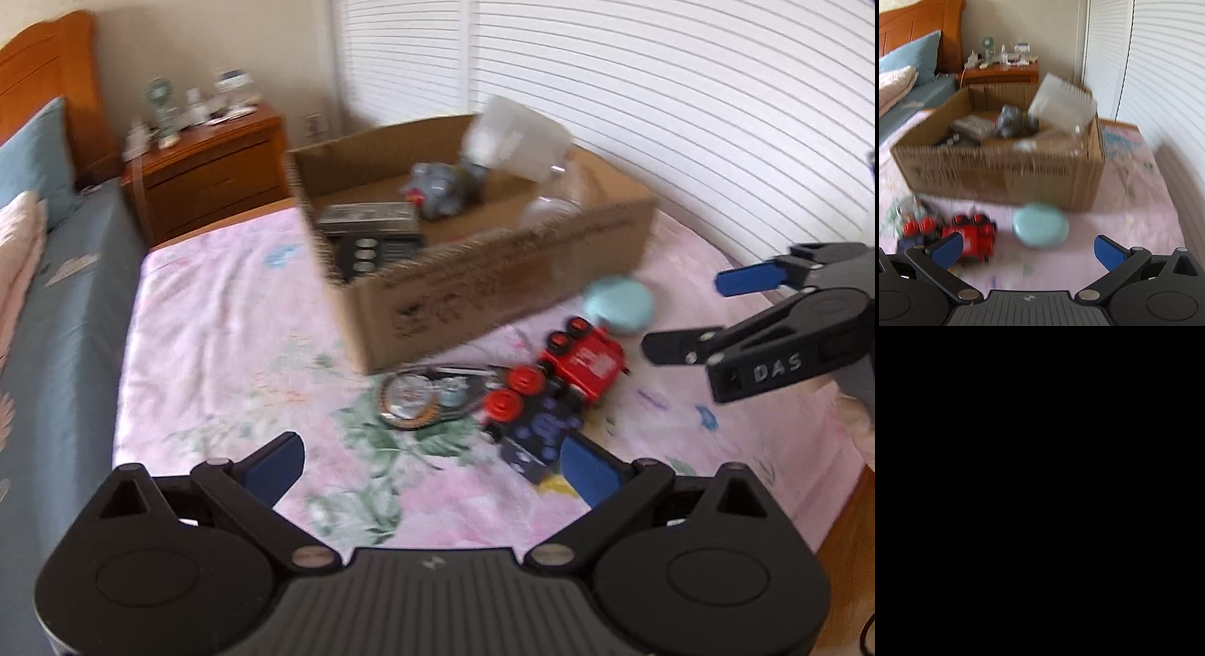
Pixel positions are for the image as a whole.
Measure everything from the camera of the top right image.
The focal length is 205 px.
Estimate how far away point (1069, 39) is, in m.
1.135
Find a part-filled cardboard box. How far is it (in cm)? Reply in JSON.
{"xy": [995, 173], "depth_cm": 20.5}
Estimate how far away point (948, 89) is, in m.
0.953
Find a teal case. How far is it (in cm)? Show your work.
Location: (1040, 225)
Opposite edges: (1012, 226), (1069, 226)
Apparent size = 1069 - 1012 = 57 px
Actual size: about 5.8 cm
Depth = focal length * actual size / apparent size = 205 * 5.8 / 57 = 20.9 cm
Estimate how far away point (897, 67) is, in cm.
88.5
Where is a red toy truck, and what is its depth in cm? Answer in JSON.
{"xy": [971, 238], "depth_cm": 17.9}
